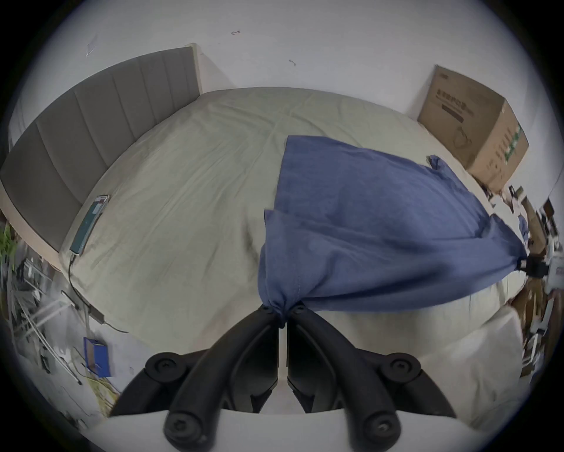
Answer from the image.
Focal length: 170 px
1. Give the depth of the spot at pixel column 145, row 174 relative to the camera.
29 centimetres
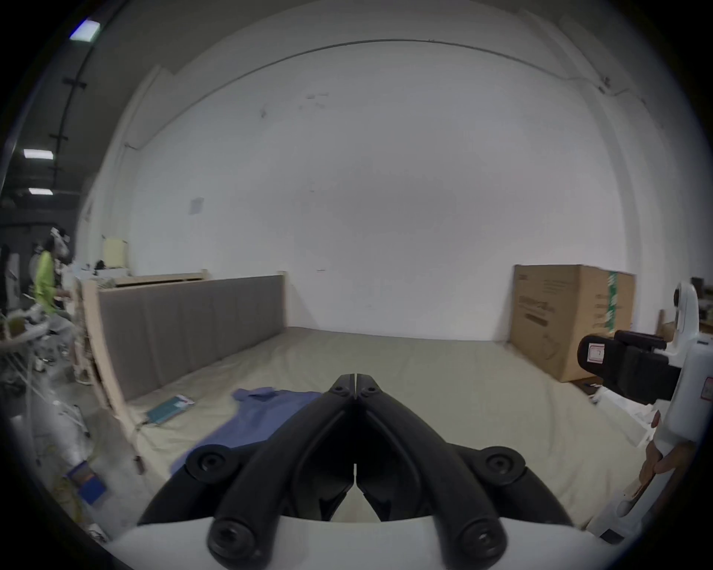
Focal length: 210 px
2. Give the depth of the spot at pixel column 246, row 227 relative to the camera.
148 centimetres
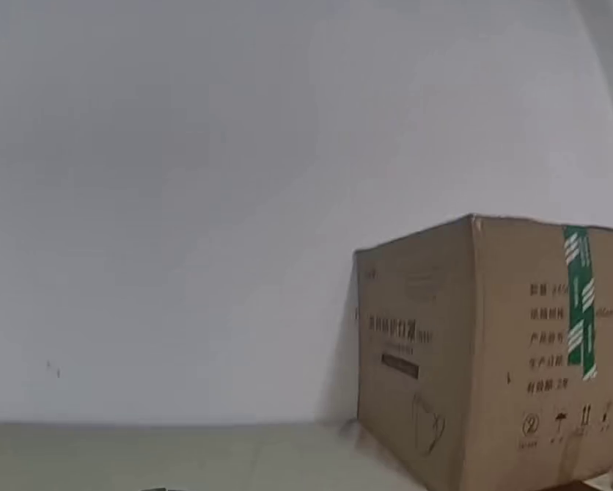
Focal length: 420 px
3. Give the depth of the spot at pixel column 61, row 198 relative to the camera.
111 centimetres
